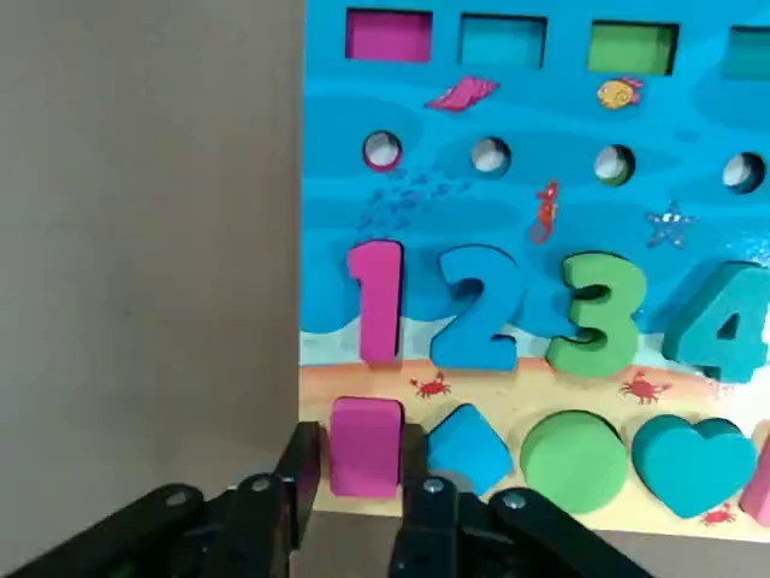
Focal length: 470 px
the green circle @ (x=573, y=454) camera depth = 150 mm
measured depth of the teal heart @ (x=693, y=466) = 148 mm
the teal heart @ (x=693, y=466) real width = 35 mm
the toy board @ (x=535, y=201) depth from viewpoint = 139 mm
